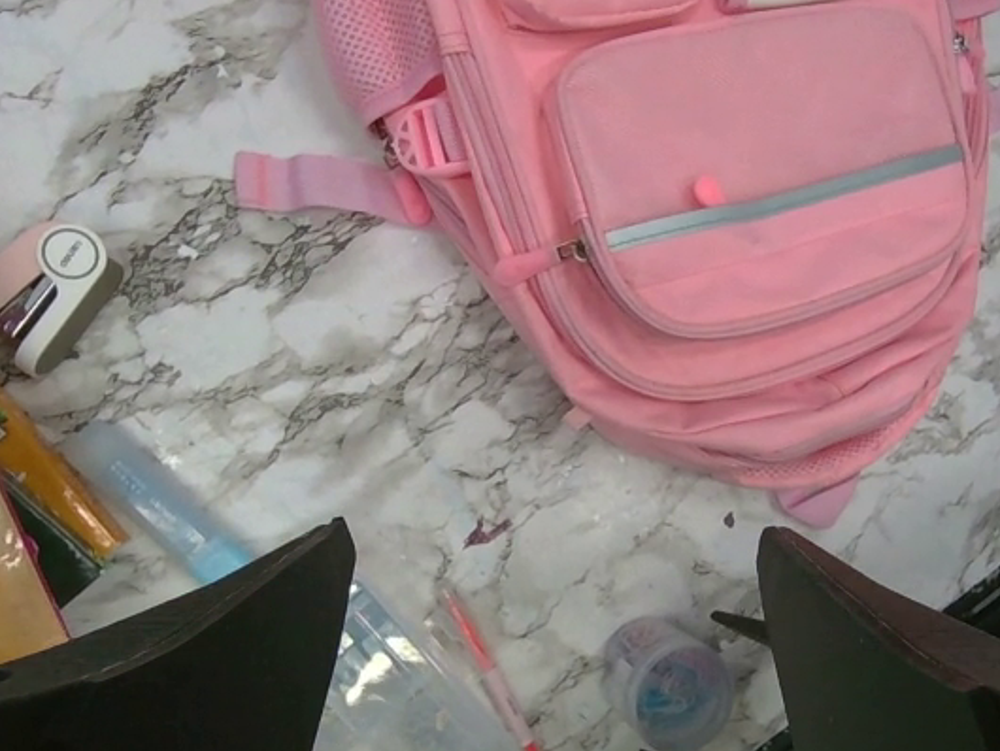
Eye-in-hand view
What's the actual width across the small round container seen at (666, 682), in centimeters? 5.4 cm
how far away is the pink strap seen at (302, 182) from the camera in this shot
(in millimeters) 354 mm
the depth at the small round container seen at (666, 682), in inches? 15.0 in
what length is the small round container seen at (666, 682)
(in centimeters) 7.7 cm
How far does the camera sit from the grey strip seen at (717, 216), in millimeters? 348 mm
